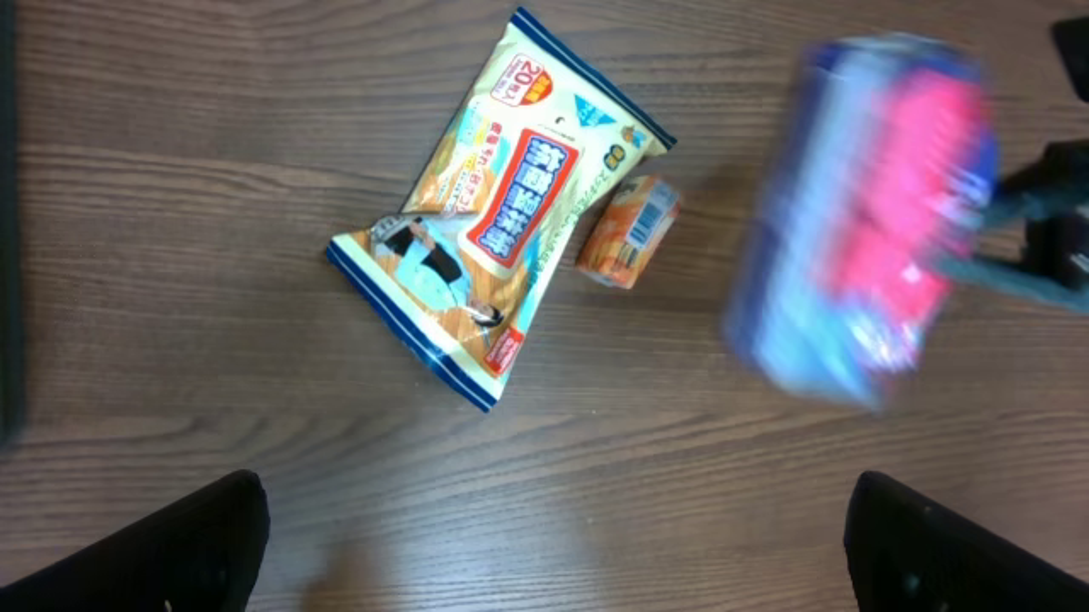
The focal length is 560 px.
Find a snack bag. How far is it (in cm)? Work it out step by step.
Location: (550, 135)
Opposite edges: (401, 337), (607, 81)
Apparent size = √((607 − 401)² + (337 − 81)²) = 329 px
True size ≈ 21.6 cm
Distance = focal length × true size ÷ apparent size = 560 × 21.6 ÷ 329 = 36.8 cm
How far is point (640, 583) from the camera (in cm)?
43.3
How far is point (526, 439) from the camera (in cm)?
40.1
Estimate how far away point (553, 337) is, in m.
0.399
